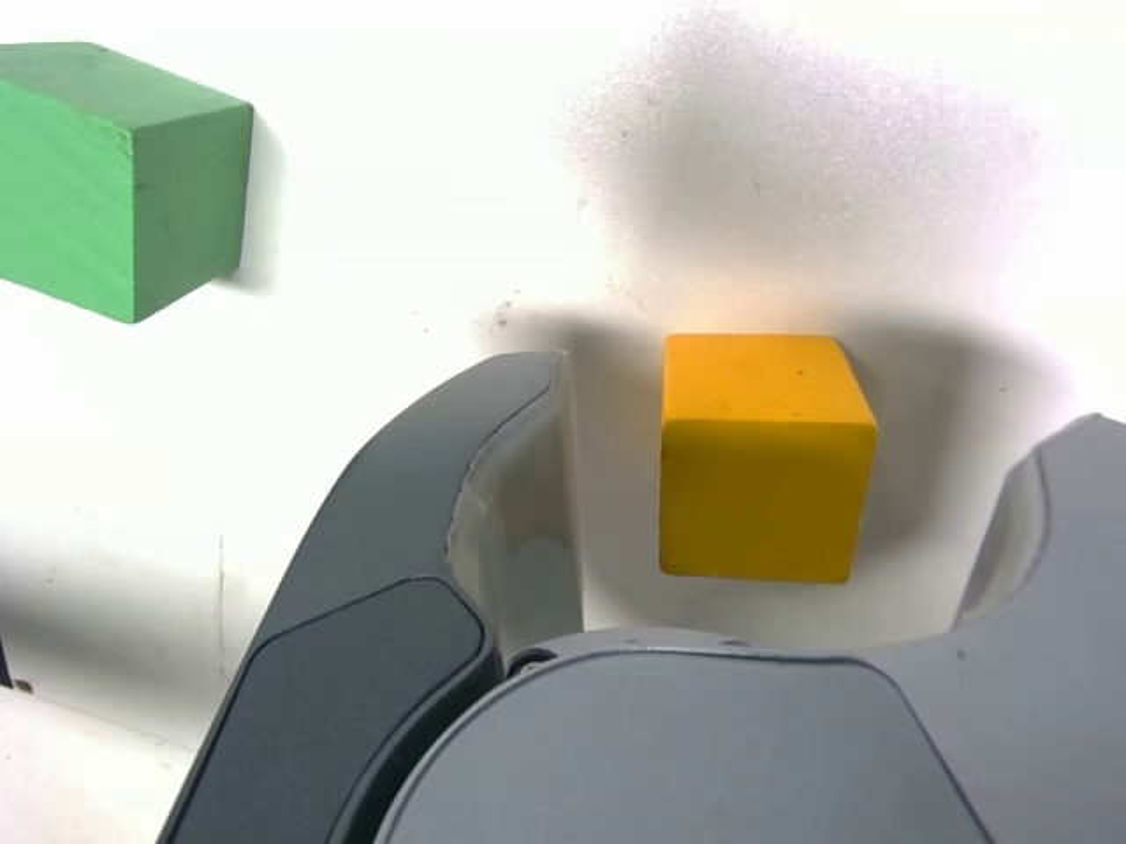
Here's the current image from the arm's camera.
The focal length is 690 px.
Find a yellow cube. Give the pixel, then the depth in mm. (769, 454), 118 mm
